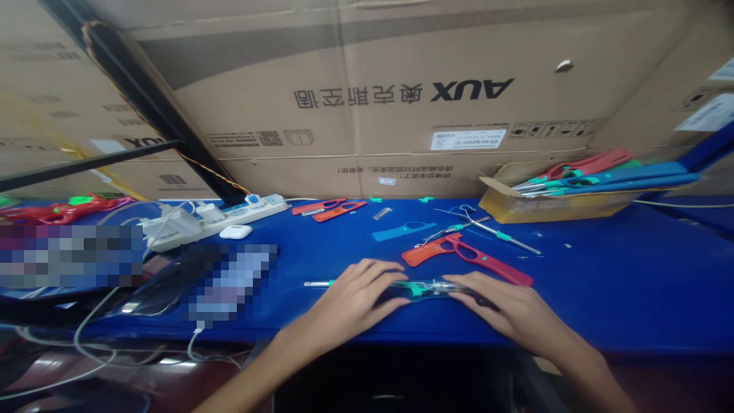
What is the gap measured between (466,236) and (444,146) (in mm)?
268

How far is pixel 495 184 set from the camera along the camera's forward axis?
0.396 metres

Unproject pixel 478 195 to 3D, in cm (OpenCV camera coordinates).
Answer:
(30.5, -4.3, 53.4)

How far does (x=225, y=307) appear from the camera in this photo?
0.281 m

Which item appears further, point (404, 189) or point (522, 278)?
point (404, 189)

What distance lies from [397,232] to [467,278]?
0.608 ft

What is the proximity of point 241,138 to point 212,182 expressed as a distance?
0.199m

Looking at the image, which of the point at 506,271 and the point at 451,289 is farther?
the point at 506,271

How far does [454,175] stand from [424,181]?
0.246 ft

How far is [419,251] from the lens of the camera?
1.159ft

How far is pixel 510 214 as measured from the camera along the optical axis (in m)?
0.405

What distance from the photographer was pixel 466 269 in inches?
12.56

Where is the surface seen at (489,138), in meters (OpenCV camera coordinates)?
(0.245, -0.189, 0.387)

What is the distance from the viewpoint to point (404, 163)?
1.471 ft

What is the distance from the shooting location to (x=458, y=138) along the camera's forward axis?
1.275 ft

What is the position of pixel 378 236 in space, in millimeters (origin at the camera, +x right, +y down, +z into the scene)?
(11, 86, 395)

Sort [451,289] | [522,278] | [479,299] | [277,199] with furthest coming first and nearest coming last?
1. [277,199]
2. [522,278]
3. [451,289]
4. [479,299]

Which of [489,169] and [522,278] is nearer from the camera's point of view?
[522,278]

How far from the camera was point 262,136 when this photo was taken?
406 millimetres

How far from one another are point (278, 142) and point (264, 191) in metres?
0.212

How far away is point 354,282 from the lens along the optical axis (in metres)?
0.241

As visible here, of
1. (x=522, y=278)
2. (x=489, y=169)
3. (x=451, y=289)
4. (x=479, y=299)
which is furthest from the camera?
(x=489, y=169)

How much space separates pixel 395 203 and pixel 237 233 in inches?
15.27
